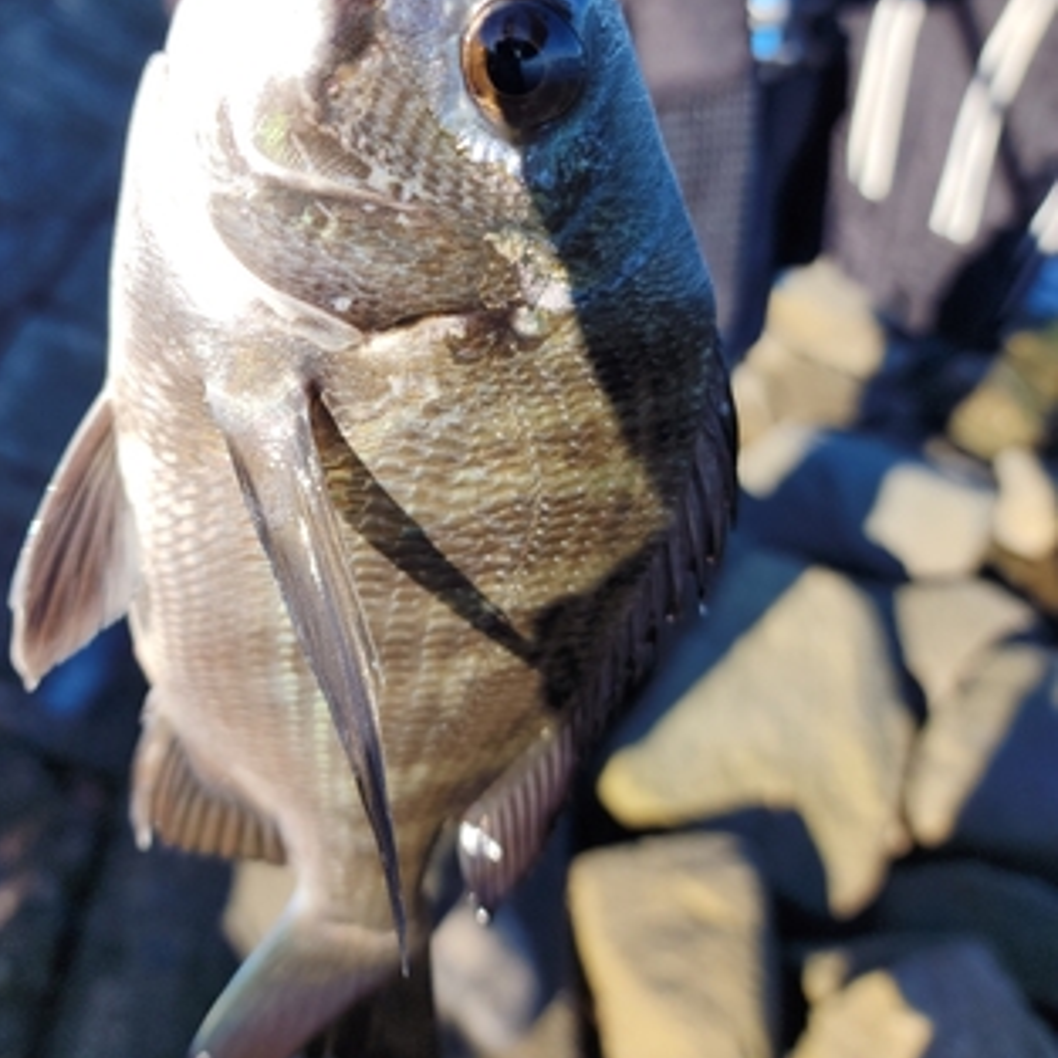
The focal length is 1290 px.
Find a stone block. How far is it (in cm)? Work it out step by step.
Pixel: (863, 505)
Edges: (741, 471), (988, 539)
Size in the image = √((988 - 741)² + (539 - 471)²) = 256 px
Real size ≈ 21.3 cm
Depth = focal length × real size / size in the image = 1290 × 21.3 / 256 = 107.3 cm
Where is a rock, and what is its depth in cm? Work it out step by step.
Pixel: (775, 731)
Edges: (738, 542), (809, 907)
Size in the image = √((809 - 738)² + (907 - 542)²) = 372 px
Real size ≈ 23.5 cm
Depth = focal length × real size / size in the image = 1290 × 23.5 / 372 = 81.5 cm
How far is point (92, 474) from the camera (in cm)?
40.3
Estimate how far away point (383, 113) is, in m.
0.320
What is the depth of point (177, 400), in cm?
37.5
